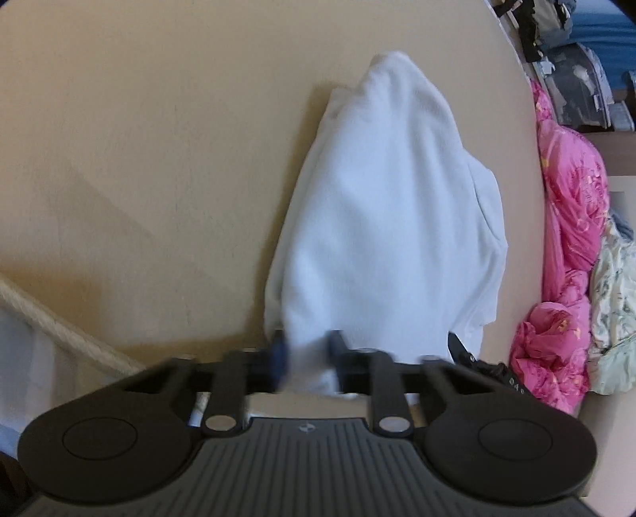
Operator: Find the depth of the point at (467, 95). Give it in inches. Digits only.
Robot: 15.9
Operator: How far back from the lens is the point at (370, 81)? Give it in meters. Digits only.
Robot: 0.174
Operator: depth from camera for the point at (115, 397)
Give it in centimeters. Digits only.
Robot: 6.2
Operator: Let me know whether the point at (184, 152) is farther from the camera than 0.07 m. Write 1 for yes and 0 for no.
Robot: 1
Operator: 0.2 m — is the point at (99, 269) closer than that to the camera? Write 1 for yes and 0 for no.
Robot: 1
